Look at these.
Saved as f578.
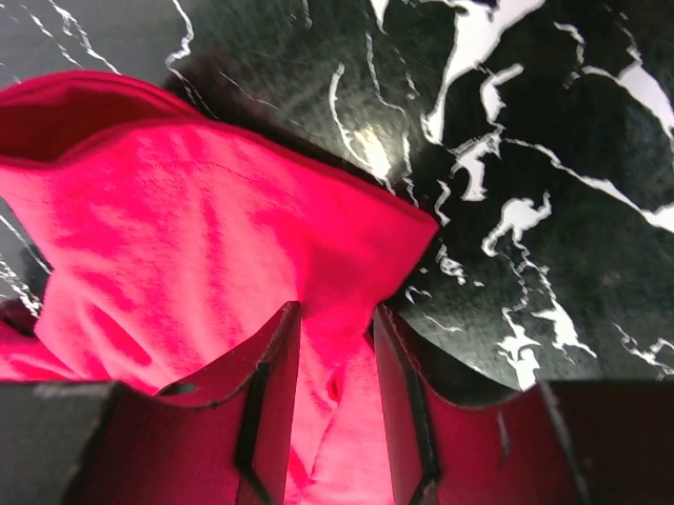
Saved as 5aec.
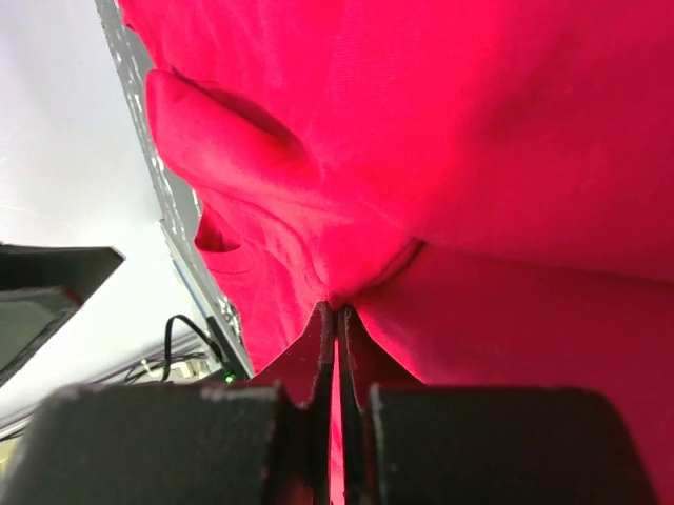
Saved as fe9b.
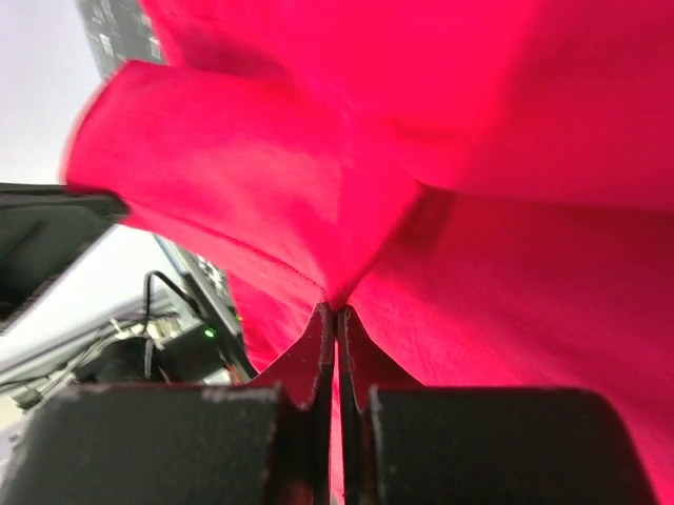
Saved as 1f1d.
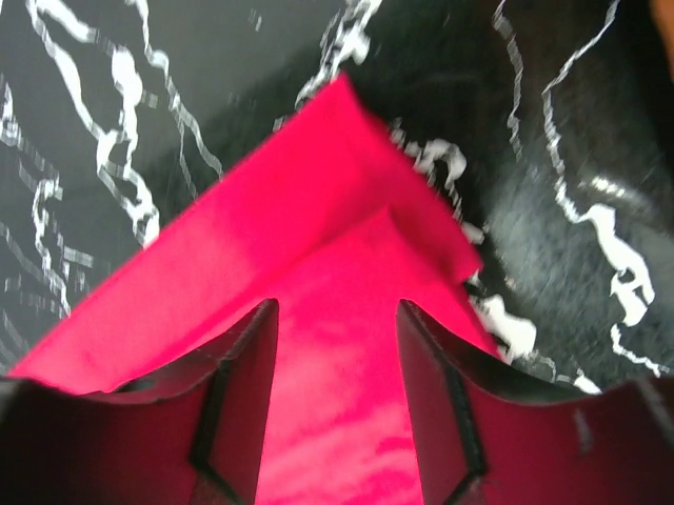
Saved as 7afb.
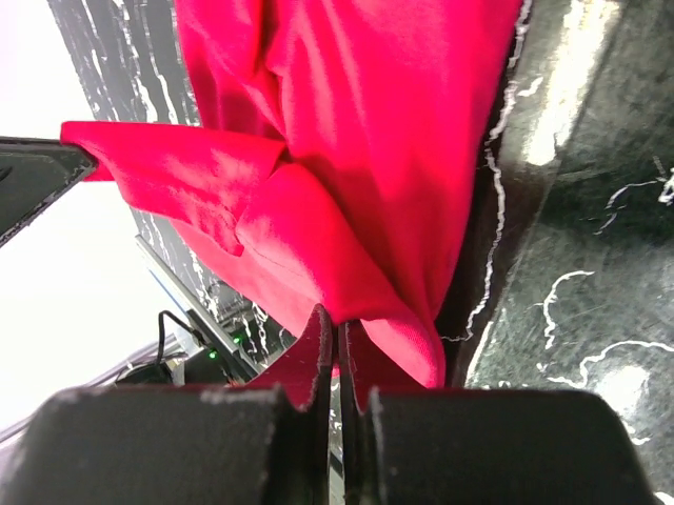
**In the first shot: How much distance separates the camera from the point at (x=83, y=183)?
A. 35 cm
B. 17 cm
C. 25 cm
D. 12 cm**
D

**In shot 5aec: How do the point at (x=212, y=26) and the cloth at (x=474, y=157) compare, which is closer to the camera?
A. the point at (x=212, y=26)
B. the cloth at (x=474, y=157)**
B

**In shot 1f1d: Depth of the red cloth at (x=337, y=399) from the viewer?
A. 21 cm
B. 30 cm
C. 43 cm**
A

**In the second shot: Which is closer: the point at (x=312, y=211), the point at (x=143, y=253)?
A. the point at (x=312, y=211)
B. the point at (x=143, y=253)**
A

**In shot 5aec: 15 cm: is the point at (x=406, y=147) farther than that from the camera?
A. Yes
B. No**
B

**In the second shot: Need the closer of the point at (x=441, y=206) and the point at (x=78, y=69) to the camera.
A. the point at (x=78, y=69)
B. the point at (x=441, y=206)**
B

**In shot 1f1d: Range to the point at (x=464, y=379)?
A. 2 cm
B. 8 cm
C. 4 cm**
B

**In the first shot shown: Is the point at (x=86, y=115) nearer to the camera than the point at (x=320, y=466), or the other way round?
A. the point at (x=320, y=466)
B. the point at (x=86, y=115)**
B

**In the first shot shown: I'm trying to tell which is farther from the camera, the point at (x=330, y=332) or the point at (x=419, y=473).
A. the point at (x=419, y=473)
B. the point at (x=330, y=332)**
B

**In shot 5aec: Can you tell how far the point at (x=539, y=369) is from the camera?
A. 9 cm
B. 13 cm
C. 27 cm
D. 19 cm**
A

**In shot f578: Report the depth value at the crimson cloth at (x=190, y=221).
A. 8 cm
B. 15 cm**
B

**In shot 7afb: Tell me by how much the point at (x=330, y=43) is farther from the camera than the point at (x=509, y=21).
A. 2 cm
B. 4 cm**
B

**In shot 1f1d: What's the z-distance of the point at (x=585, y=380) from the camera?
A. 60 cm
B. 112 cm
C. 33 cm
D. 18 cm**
D

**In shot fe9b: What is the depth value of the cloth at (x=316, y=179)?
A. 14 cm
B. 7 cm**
A

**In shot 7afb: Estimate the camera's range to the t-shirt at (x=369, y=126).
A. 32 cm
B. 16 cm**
B

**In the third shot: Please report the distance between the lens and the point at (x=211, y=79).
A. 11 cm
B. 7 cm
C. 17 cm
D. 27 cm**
C

